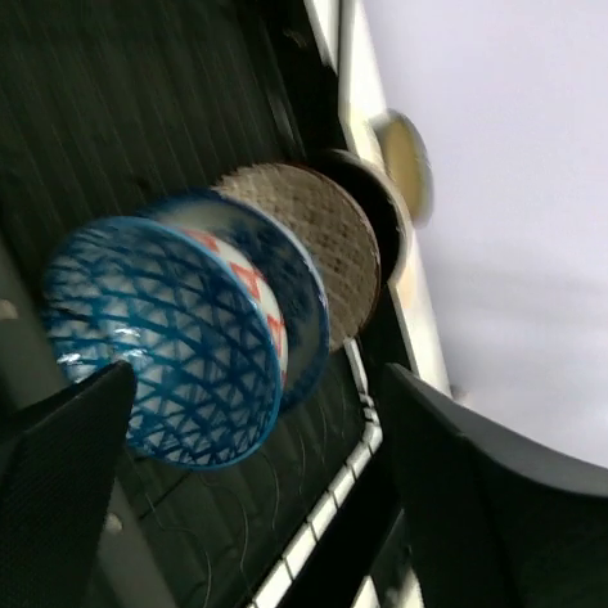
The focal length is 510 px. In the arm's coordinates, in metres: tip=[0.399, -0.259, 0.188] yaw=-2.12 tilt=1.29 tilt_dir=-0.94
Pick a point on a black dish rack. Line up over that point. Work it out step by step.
Black dish rack: pixel (88, 109)
Where the gripper would land: (21, 387)
Error right in the picture: about 0.014 m
Error up in the picture: about 0.150 m
Picture right, in the arm's axes = (cos(yaw), sin(yaw)) = (cos(-2.12), sin(-2.12)) = (-0.522, -0.853)
Picture up, in the arm's axes = (-sin(yaw), cos(yaw)) = (0.853, -0.522)
Move = error right * picture right + error up * picture up = 0.014 * (-0.522, -0.853) + 0.150 * (0.853, -0.522) = (0.121, -0.090) m
Target = tip + move = (0.399, -0.259) + (0.121, -0.090) = (0.520, -0.349) m
Distance to move = sqrt(0.121^2 + (-0.090)^2) = 0.151 m
Already lined up (within 0.02 m)? 0.151 >= 0.02, so no
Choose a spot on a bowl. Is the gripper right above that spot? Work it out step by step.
Bowl: pixel (136, 292)
Where the gripper would land: (21, 387)
Error right in the picture: about 0.014 m
Error up in the picture: about 0.039 m
Picture right, in the arm's axes = (cos(yaw), sin(yaw)) = (cos(-2.12), sin(-2.12)) = (-0.522, -0.853)
Picture up, in the arm's axes = (-sin(yaw), cos(yaw)) = (0.853, -0.522)
Move = error right * picture right + error up * picture up = 0.014 * (-0.522, -0.853) + 0.039 * (0.853, -0.522) = (0.026, -0.032) m
Target = tip + move = (0.399, -0.259) + (0.026, -0.032) = (0.425, -0.291) m
Distance to move = sqrt(0.026^2 + (-0.032)^2) = 0.041 m
Lined up (within 0.02 m)? 0.041 >= 0.02, so no
